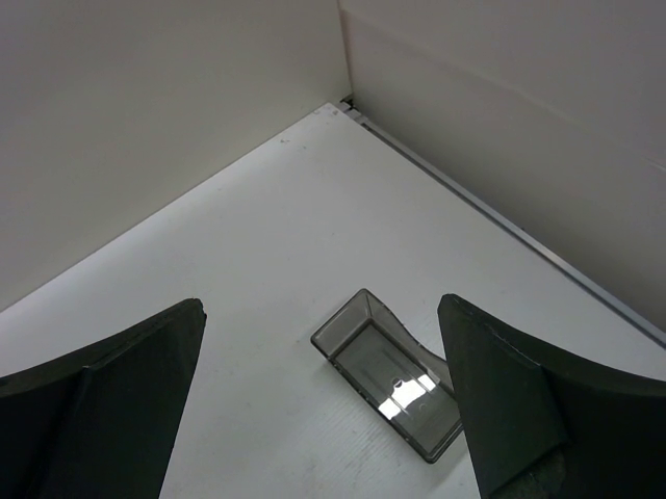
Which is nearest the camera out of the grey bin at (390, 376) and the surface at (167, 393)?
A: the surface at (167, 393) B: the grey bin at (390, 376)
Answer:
A
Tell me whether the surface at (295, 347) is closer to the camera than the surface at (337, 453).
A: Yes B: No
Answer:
B
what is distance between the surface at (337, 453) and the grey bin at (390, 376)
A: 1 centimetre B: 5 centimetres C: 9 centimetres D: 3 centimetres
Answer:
C
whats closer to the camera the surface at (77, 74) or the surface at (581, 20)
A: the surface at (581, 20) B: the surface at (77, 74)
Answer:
A
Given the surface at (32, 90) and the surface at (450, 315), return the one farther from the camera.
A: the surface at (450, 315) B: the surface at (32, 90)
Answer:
B
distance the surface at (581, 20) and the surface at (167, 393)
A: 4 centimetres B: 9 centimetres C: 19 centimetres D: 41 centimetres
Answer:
D
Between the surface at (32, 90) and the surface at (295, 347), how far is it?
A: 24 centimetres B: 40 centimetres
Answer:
B
